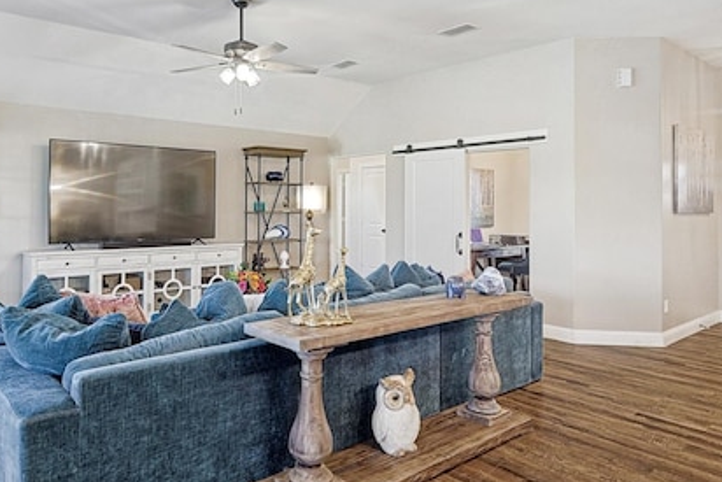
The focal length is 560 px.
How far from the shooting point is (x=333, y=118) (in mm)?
7827

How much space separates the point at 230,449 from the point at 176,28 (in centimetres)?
385

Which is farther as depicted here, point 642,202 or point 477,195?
point 477,195

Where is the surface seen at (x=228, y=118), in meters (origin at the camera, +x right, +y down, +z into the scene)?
(-1.71, -1.58, 7.02)

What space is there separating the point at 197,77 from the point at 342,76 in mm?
1818

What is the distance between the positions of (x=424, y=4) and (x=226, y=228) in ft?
13.1

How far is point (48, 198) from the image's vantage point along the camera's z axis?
551 cm

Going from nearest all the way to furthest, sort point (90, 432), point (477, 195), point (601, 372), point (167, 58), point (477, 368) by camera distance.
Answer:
point (90, 432), point (477, 368), point (601, 372), point (167, 58), point (477, 195)

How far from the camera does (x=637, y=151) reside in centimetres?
545

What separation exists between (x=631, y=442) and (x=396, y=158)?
14.9 feet

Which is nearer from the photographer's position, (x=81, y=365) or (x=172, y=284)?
(x=81, y=365)

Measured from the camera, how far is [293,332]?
2345 millimetres

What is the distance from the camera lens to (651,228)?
17.9 ft

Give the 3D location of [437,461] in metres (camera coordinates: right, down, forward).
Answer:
(0.36, 1.08, 2.84)

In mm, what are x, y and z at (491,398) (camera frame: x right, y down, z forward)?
(751, 917, 3399)

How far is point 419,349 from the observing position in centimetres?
333

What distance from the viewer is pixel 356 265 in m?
8.17

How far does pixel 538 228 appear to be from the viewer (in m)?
5.81

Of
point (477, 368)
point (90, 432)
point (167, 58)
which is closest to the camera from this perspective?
point (90, 432)

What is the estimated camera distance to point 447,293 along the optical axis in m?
3.38

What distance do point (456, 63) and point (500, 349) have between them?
11.9 feet

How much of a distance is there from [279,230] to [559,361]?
3.97m

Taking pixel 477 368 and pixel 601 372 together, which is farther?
pixel 601 372
